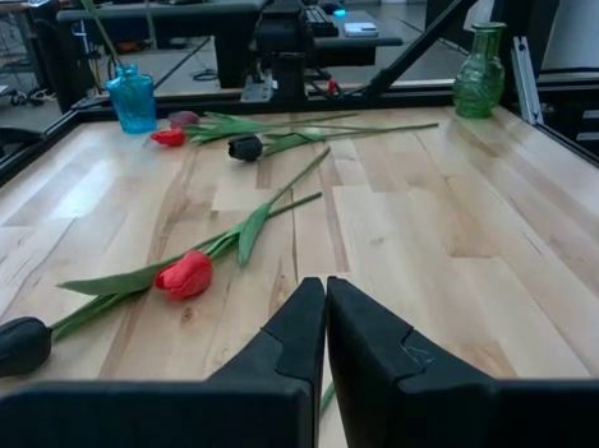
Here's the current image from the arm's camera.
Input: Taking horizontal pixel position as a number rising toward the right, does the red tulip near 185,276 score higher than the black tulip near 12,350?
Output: yes
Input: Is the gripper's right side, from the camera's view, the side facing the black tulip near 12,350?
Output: no
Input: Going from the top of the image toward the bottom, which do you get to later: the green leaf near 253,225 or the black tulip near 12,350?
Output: the black tulip
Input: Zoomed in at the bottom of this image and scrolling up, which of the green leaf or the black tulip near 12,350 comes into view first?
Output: the black tulip
